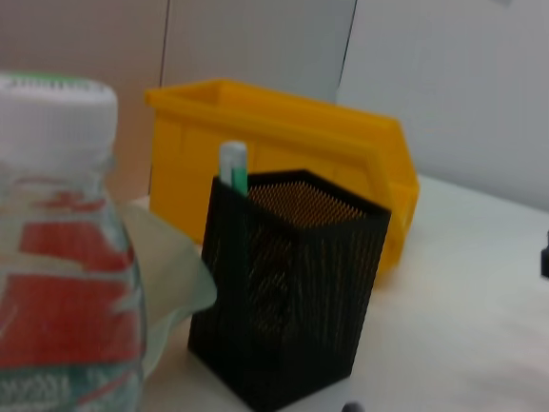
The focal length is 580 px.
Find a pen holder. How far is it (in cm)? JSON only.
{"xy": [292, 249], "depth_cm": 26.9}
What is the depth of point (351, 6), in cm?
82.7
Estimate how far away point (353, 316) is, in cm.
32.4
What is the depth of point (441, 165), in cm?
82.8
